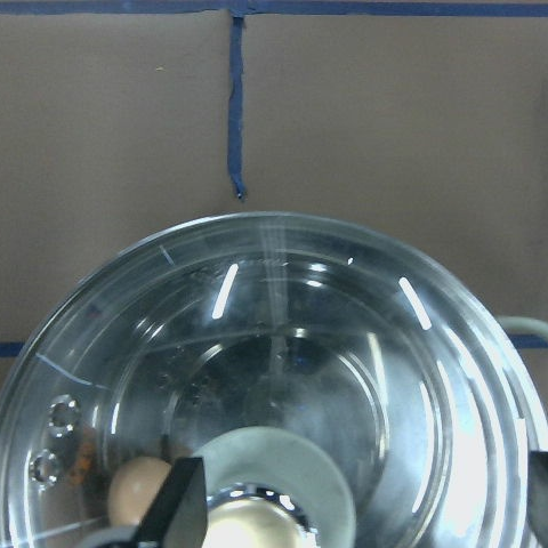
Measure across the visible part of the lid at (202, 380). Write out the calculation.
Physical size ≈ 22.5 cm
Edge pixels: (8, 380), (530, 380)
Apparent size = 530 - 8 = 522 px
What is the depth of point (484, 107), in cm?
37.6
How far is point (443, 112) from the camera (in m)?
0.375
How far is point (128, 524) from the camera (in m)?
0.271
